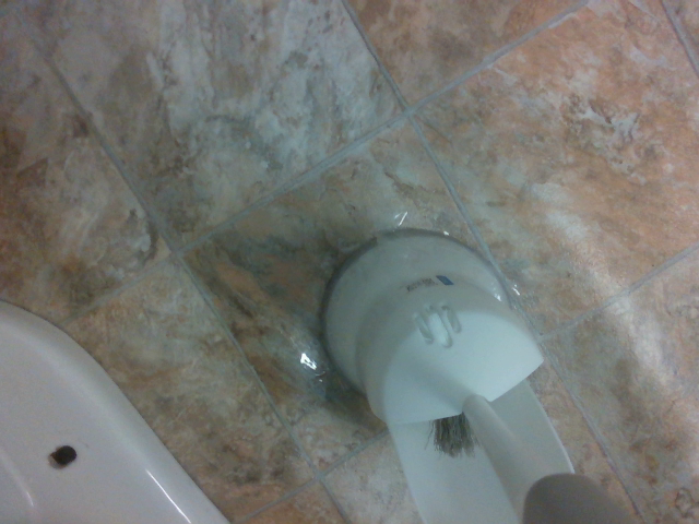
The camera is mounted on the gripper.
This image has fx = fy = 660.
Pixel column 324, row 42 and the brush at column 452, row 435: which one is nearer to the camera? Format: JSON
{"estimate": "brush at column 452, row 435"}
